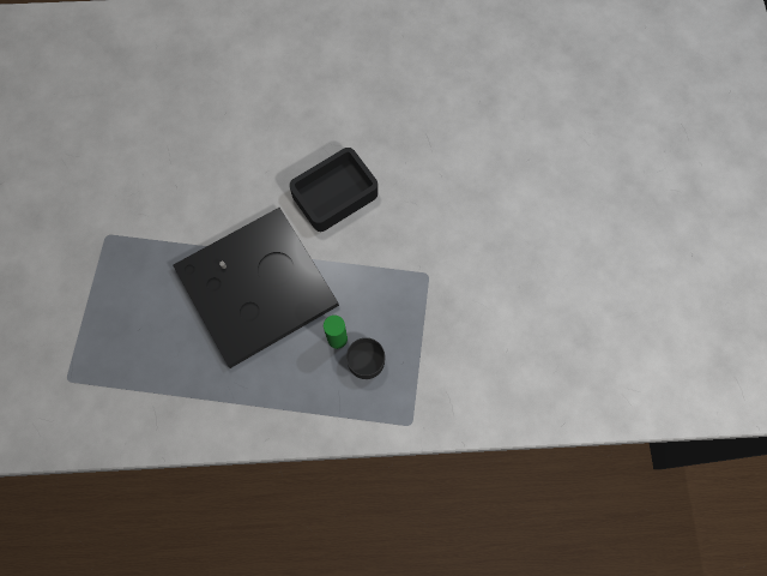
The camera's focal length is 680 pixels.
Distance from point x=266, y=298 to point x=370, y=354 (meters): 0.153 meters
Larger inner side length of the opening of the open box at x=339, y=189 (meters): 0.089 meters
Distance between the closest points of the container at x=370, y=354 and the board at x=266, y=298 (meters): 0.057 meters
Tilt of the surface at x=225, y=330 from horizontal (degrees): 0°
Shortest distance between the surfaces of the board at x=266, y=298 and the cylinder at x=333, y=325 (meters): 0.025 meters
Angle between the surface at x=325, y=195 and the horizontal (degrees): 0°
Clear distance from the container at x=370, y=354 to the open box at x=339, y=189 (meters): 0.164 meters
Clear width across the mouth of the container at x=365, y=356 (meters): 0.046 meters
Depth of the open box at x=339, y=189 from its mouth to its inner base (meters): 0.024 meters
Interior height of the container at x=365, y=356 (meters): 0.022 meters
